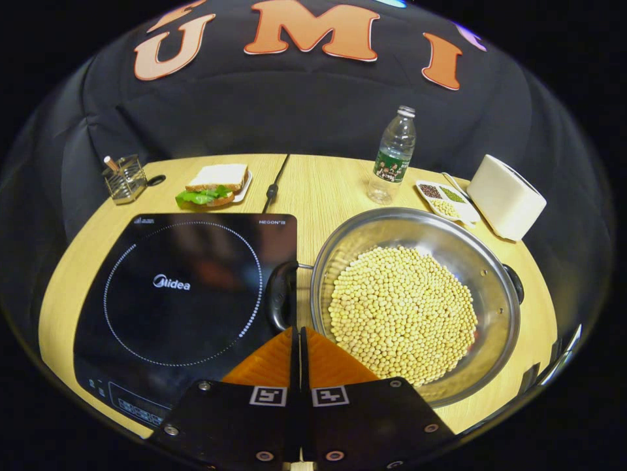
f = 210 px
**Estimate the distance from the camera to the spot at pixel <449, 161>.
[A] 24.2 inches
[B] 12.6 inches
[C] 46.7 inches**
A

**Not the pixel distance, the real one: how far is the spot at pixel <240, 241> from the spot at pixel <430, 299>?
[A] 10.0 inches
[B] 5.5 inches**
A

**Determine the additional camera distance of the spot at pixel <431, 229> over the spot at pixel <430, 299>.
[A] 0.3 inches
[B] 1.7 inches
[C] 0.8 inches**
B

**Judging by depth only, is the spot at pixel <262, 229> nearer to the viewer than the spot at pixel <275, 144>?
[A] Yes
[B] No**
A

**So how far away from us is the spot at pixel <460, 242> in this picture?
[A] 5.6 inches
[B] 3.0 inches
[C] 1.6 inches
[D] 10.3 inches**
D

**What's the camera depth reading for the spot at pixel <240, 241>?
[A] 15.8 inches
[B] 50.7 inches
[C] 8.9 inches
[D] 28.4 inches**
C

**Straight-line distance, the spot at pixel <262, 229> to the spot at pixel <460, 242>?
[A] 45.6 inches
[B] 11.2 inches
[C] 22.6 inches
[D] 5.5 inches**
B

